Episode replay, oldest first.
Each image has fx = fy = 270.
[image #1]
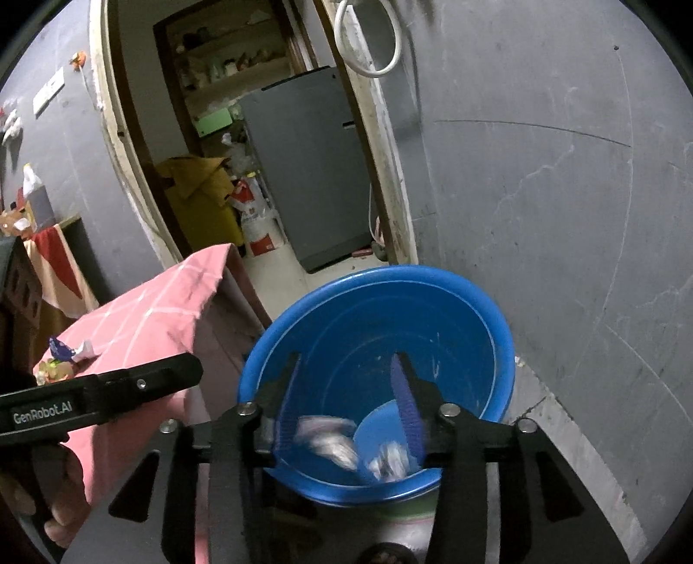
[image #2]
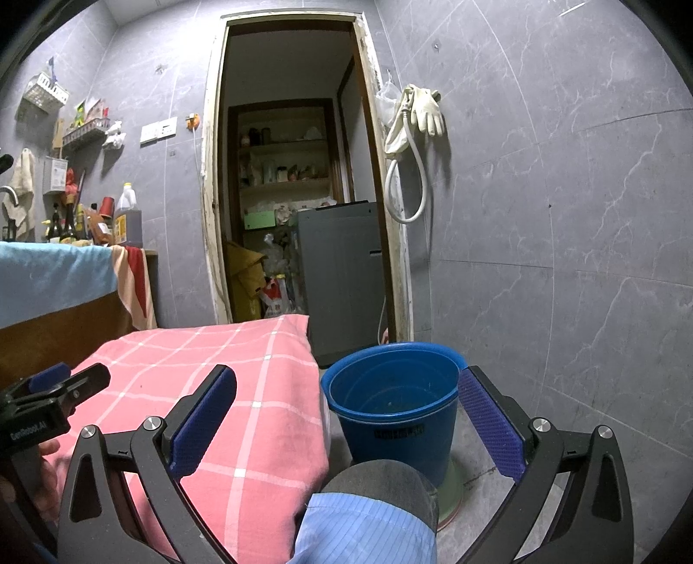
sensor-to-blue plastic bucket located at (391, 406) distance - 58.8 centimeters.
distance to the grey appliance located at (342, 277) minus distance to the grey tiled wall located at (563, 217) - 95.6 centimeters.
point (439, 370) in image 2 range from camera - 51.3 centimeters.
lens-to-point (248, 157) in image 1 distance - 139.9 centimeters.
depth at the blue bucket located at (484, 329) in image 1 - 22.4 centimeters.
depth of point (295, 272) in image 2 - 164.4 centimeters.
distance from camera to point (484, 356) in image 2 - 76.2 centimeters.
